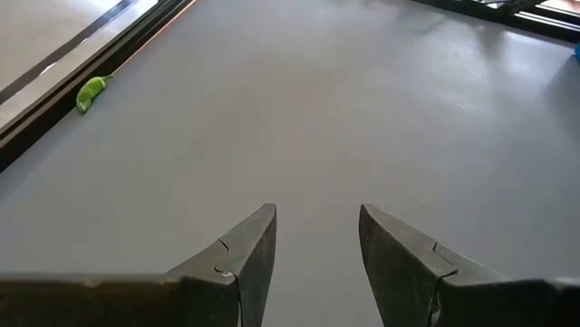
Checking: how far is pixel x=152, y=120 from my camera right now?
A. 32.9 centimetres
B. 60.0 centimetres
A.
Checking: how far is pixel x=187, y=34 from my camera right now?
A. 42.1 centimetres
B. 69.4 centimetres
A.
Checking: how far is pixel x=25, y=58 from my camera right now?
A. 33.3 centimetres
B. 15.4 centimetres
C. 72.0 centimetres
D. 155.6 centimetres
D.
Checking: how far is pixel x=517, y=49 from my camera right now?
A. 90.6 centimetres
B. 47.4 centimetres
B.
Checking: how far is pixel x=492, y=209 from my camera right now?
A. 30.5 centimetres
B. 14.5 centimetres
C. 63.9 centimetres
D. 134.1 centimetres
A.
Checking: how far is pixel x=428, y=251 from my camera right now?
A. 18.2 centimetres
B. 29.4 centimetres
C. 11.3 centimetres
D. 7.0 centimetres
D.
